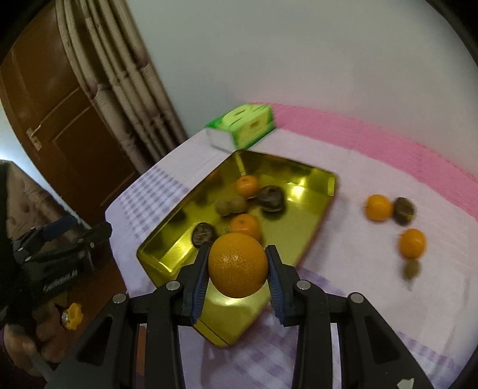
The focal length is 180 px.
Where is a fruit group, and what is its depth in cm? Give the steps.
Pixel: (246, 223)
Endpoints: (231, 220), (261, 229)
Span in the image = sqrt((261 - 231)^2 + (229 - 220)^2) = 31 px
Real span: about 4.2 cm
Distance from the camera = focal length * real span / span in the image = 180 * 4.2 / 31 = 24.4 cm
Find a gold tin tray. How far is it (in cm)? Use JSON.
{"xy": [309, 187], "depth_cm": 28.4}
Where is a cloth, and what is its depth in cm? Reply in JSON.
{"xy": [352, 255], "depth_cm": 20.3}
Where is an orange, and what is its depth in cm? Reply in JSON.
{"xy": [238, 266], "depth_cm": 9.7}
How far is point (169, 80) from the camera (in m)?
0.873
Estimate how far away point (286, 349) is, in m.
0.151
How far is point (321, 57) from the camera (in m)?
0.336
